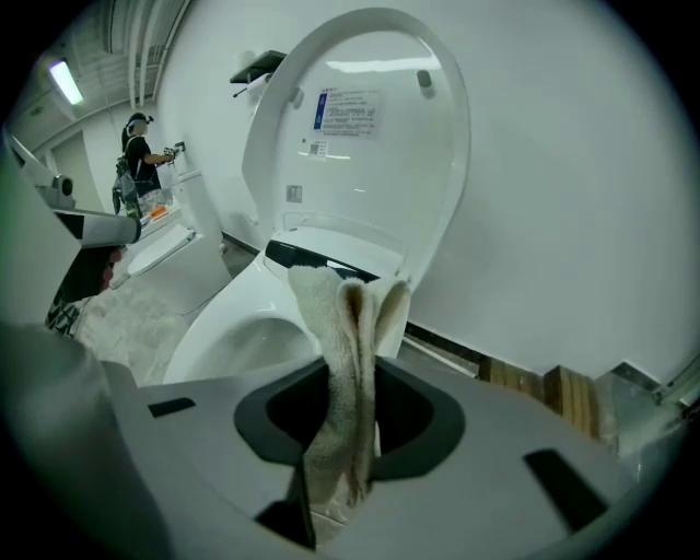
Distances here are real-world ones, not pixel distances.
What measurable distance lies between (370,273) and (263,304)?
9.10 inches

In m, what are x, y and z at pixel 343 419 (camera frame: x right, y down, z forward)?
(-0.005, 0.086, 0.082)

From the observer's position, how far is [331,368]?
8.6cm

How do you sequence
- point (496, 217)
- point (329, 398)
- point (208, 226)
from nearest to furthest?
point (329, 398)
point (496, 217)
point (208, 226)

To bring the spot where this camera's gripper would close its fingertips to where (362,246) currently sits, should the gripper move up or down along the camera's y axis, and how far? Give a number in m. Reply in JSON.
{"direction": "up", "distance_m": 0.115}

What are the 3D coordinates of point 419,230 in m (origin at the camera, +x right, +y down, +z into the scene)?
(0.111, -0.078, 0.257)

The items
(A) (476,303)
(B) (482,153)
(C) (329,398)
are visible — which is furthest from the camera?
(A) (476,303)

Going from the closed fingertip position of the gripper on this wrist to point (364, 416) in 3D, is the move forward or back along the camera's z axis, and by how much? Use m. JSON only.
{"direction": "back", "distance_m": 0.025}

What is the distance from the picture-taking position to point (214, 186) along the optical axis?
39.62 inches

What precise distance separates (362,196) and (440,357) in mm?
725

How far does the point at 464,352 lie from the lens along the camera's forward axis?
24.68 inches

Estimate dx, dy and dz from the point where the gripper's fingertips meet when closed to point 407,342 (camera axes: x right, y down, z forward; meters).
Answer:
(0.262, 0.253, 0.611)

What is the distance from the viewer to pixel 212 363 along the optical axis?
0.254 meters

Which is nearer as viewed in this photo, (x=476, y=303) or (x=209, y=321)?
(x=209, y=321)

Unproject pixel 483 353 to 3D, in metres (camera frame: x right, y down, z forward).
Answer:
(0.580, 0.339, 0.576)

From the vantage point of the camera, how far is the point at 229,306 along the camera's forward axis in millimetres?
307

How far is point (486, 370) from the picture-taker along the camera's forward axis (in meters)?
0.543

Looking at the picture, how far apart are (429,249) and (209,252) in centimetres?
108.6

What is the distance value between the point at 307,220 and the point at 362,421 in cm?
37.9

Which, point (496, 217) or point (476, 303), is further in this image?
point (476, 303)

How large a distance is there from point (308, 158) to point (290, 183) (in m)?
0.074

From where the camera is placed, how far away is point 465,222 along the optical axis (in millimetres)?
381

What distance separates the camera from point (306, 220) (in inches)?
14.55

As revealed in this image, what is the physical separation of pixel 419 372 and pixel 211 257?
3.730 ft

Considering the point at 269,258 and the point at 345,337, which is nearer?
the point at 345,337

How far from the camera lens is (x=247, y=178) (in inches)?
11.91

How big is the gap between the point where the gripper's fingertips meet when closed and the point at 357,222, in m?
0.262
